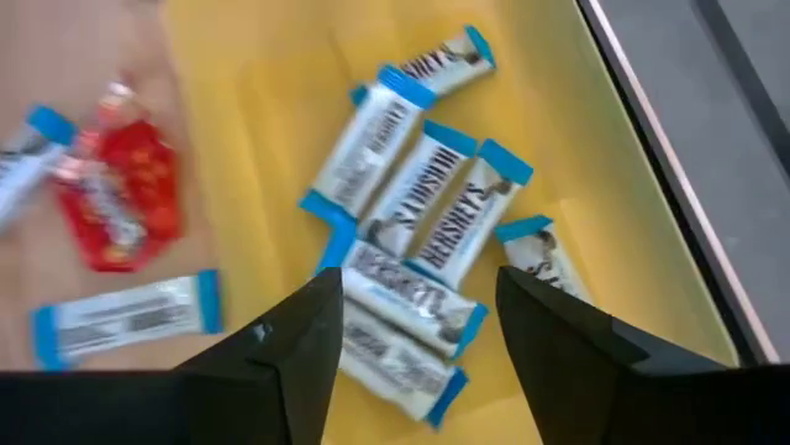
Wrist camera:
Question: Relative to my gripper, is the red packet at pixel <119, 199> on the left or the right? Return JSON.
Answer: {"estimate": "left"}

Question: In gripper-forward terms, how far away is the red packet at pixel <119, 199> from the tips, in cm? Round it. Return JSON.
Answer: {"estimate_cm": 11}

